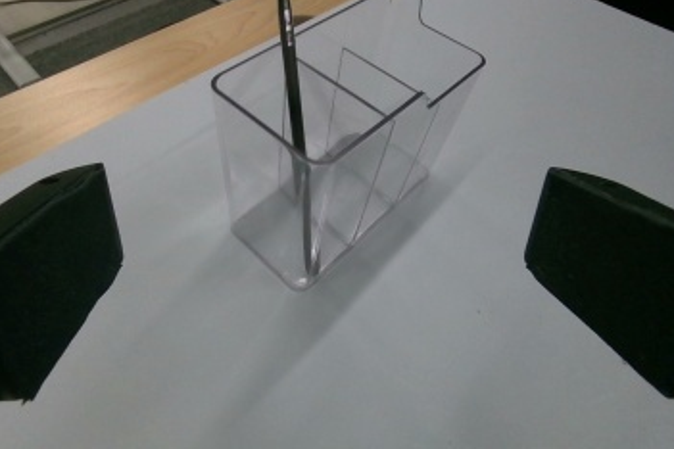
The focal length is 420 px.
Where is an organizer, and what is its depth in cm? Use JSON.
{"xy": [365, 66], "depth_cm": 20.8}
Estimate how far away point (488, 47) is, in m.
0.369
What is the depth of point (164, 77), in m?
0.347
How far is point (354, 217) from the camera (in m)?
0.207
